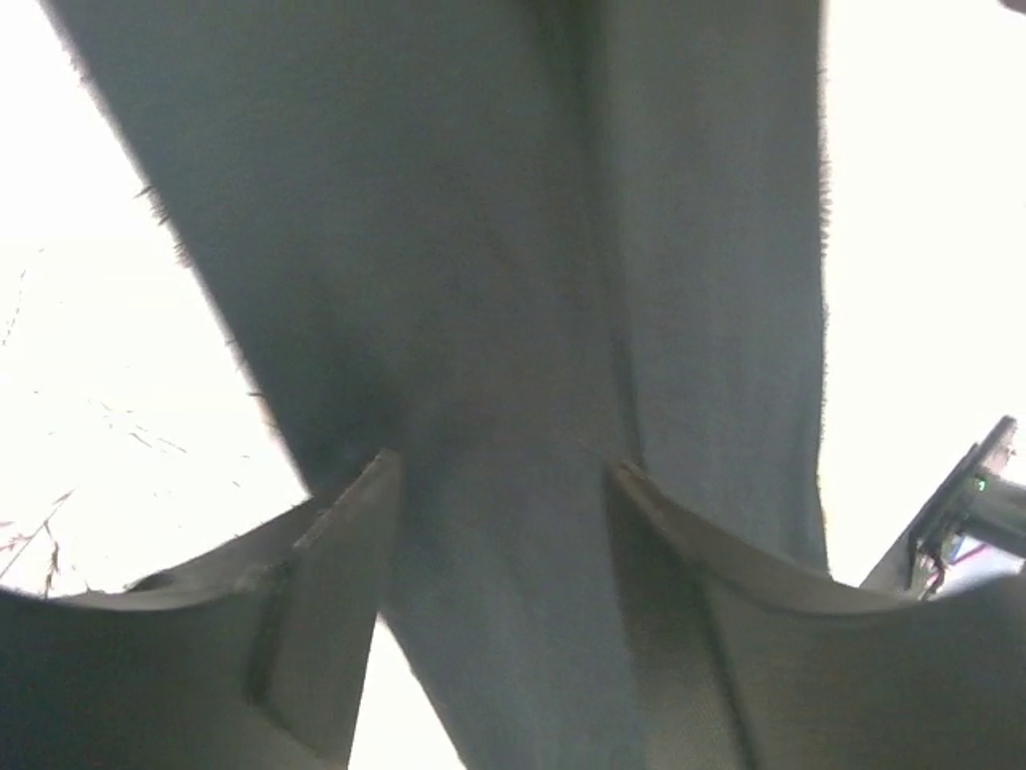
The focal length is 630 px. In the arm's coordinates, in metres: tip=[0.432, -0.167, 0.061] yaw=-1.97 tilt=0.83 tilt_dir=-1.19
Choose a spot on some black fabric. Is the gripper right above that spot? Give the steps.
Black fabric: at (500, 239)
Spot straight below the gripper: (412, 419)
Offset right in the picture ≈ 0.029 m
Offset up in the picture ≈ 0.048 m
Picture right, in the arm's axes = (cos(yaw), sin(yaw)) = (cos(-1.97), sin(-1.97)) = (-0.389, -0.921)
Picture up, in the arm's axes = (-sin(yaw), cos(yaw)) = (0.921, -0.389)
Move = offset right · picture right + offset up · picture up = 0.029 · (-0.389, -0.921) + 0.048 · (0.921, -0.389) = (0.033, -0.045) m
New position = tip + move = (0.432, -0.167) + (0.033, -0.045) = (0.465, -0.212) m
Length of the move = √(0.033² + (-0.045)²) = 0.056 m
Lined up (within 0.02 m)? 0.056 ≥ 0.02, so no
